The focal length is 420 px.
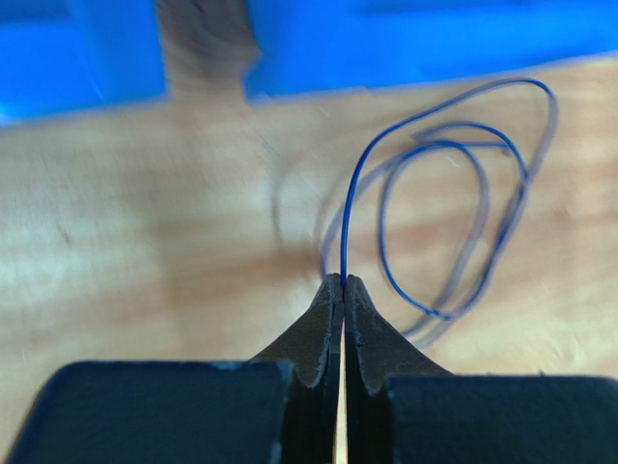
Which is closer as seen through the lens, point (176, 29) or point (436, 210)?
point (176, 29)

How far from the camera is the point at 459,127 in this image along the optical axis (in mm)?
178

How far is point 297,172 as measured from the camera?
0.16 meters

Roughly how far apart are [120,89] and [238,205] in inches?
2.81

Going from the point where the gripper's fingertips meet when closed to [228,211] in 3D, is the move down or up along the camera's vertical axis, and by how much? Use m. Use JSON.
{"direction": "up", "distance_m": 0.027}

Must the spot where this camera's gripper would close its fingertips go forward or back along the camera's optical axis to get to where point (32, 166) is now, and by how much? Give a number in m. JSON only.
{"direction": "back", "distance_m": 0.020}

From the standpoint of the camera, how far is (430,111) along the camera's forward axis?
0.17 m

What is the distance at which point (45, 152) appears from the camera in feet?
0.42

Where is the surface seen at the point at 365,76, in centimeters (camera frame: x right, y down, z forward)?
(1.4, -3.7, 10.0)

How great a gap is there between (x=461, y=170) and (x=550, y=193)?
0.06 meters

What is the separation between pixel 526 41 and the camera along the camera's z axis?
0.12 meters

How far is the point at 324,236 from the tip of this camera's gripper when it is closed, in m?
0.03

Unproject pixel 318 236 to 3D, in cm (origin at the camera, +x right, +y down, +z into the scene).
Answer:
(0.4, 0.2, 16.4)

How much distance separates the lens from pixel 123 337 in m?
0.15

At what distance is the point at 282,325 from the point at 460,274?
0.290 feet

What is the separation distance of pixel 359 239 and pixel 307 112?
54mm

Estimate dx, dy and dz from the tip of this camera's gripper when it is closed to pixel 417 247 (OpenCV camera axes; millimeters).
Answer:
(36, -13, 33)

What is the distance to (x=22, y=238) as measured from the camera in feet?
0.43

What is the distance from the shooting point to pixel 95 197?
0.14 meters

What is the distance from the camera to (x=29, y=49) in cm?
7.7

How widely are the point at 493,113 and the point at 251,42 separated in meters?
0.11

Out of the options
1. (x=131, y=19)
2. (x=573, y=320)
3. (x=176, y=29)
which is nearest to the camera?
(x=131, y=19)

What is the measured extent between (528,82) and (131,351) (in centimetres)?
20.2

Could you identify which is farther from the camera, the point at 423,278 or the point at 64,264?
the point at 423,278

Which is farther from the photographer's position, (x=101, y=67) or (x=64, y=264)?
(x=64, y=264)

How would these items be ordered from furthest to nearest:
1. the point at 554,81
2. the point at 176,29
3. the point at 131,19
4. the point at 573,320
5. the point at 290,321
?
the point at 573,320 → the point at 554,81 → the point at 290,321 → the point at 176,29 → the point at 131,19

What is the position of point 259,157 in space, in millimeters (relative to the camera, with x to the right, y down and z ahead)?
(-17, -27, 151)
